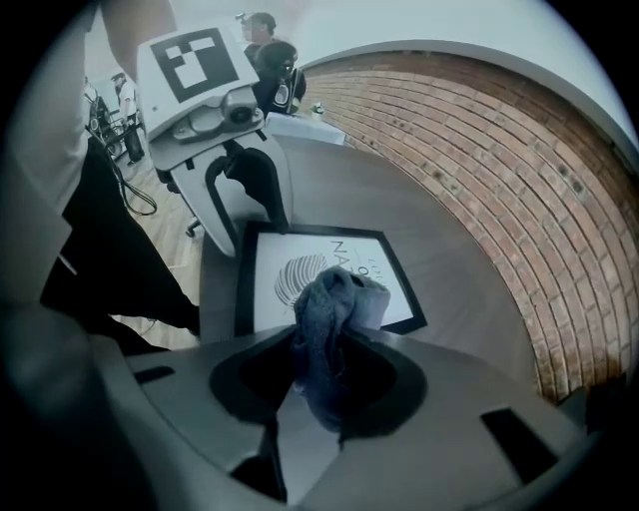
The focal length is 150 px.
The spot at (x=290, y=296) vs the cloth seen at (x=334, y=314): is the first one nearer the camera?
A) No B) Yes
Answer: A)
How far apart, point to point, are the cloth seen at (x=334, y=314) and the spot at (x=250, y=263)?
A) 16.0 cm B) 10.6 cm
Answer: B)
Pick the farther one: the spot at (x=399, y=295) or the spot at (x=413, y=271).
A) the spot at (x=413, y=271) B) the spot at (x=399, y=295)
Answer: A)
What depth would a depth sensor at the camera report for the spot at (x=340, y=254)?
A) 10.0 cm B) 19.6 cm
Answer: B)
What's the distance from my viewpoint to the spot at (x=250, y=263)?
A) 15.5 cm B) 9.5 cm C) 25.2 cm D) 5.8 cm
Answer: A)
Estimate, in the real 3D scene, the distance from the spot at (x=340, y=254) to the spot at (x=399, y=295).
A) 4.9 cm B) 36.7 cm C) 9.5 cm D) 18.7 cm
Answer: C)
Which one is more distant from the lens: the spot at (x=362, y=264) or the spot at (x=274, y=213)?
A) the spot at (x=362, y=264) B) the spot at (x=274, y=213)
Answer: A)
